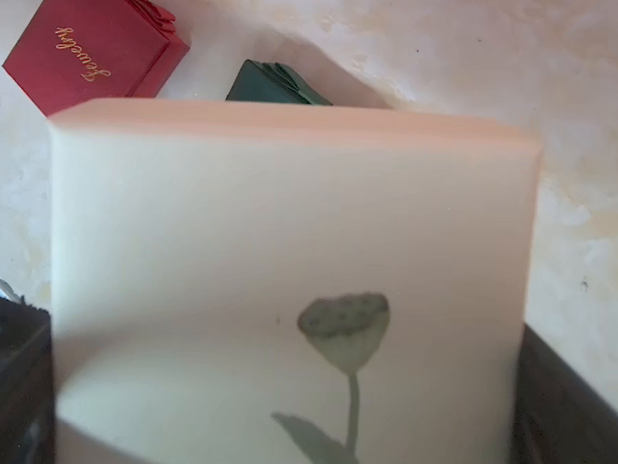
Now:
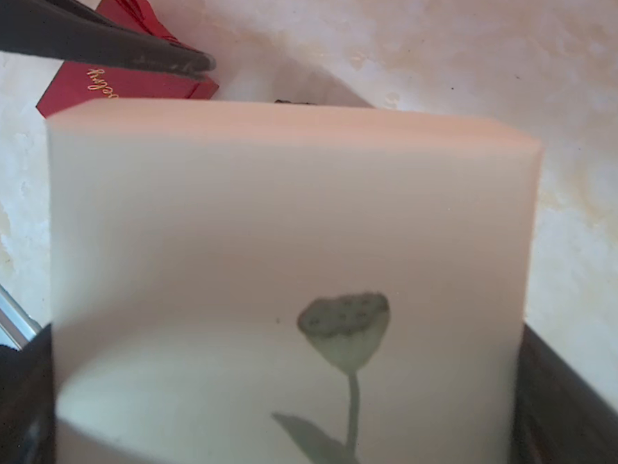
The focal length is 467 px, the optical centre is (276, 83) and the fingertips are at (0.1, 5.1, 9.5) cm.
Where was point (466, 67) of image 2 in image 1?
[432, 29]
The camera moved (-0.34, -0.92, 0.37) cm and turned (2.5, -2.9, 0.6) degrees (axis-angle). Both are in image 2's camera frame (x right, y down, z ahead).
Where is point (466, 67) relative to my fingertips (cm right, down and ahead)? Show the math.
Same point in image 1: (432, 29)
Lens distortion: small, but non-square pixels can throw off triangulation
Estimated depth ≈ 24.5 cm
Right of the camera = (x - centre x) × depth / focal length = (466 - 276) × 24.5 / 467 = 10.0 cm
Down from the camera = (y - centre y) × depth / focal length = (67 - 83) × 24.5 / 467 = -0.8 cm
From the fingertips = (right, down, depth) - fingertips = (10.0, -0.8, 24.5) - (0.1, 5.1, 9.5) = (9.9, -5.9, 15.0) cm
Would closing now pinch that exact spot? no
